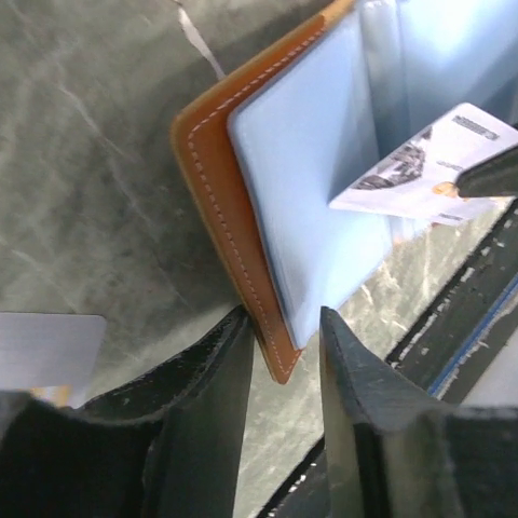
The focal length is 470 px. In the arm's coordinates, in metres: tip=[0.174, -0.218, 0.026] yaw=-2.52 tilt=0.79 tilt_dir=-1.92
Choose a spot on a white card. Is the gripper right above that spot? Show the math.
White card: pixel (406, 189)
Where the gripper would land: (282, 313)
Offset right in the image ~ 0.050 m
Offset up in the image ~ 0.033 m
Image right, in the arm's axes = (cos(yaw), sin(yaw)) = (cos(-2.52), sin(-2.52)) = (-0.813, -0.582)
Image up, in the arm's axes = (-sin(yaw), cos(yaw)) = (0.582, -0.813)
Move = offset right * image right + offset up * image up = 0.050 * (-0.813, -0.582) + 0.033 * (0.582, -0.813) = (-0.021, -0.056) m
New position = tip + move = (0.174, -0.218) + (-0.021, -0.056) = (0.153, -0.274) m
Distance to move = sqrt((-0.021)**2 + (-0.056)**2) = 0.060 m
Lined up (within 0.02 m)? 0.060 >= 0.02, so no
